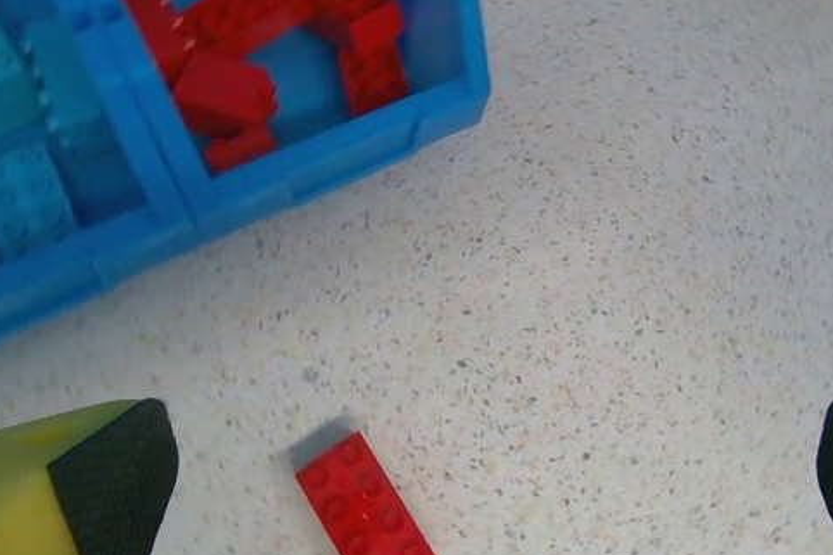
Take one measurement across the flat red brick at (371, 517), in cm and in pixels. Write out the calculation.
Physical size ≈ 3.2 cm
Opposite edges: (332, 542), (401, 499)
Size in the image = √((401 − 332)² + (542 − 499)²) = 81 px
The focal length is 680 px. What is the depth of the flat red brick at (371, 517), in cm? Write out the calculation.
Distance from the camera = focal length × physical size ÷ size in the image = 680 × 3.2 ÷ 81 = 26.9 cm
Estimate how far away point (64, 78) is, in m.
0.318
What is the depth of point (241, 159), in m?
0.319
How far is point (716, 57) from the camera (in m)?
0.456
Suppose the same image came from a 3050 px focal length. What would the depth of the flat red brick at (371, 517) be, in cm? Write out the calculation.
Distance from the camera = focal length × physical size ÷ size in the image = 3050 × 3.2 ÷ 81 = 120.5 cm
